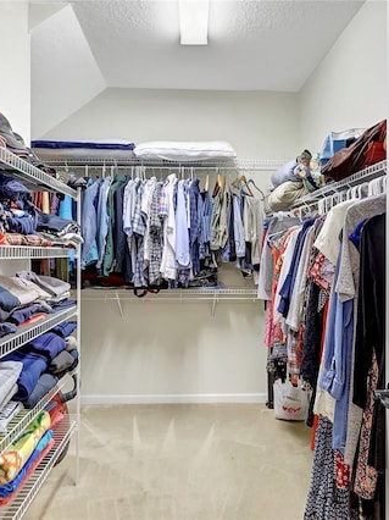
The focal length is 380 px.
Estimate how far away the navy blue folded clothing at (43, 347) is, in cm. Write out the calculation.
Endpoints: (25, 347), (66, 344)
Actual size ~ 18.5 cm
Apparent size = sqrt((66 - 25)**2 + (347 - 344)**2) = 41 px
Depth = focal length * actual size / apparent size = 380 * 18.5 / 41 = 171.5 cm
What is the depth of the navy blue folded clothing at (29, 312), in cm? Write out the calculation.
Endpoints: (6, 321), (49, 304)
Actual size ~ 18.9 cm
Apparent size = sqrt((49 - 6)**2 + (321 - 304)**2) = 46 px
Depth = focal length * actual size / apparent size = 380 * 18.9 / 46 = 156.1 cm
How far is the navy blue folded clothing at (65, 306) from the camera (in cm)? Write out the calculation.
Endpoints: (51, 308), (76, 301)
Actual size ~ 13.3 cm
Apparent size = sqrt((76 - 51)**2 + (308 - 301)**2) = 26 px
Depth = focal length * actual size / apparent size = 380 * 13.3 / 26 = 194.4 cm
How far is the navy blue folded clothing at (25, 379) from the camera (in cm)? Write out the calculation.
Endpoints: (10, 353), (26, 400)
Actual size ~ 20.2 cm
Apparent size = sqrt((26 - 10)**2 + (400 - 353)**2) = 50 px
Depth = focal length * actual size / apparent size = 380 * 20.2 / 50 = 153.5 cm
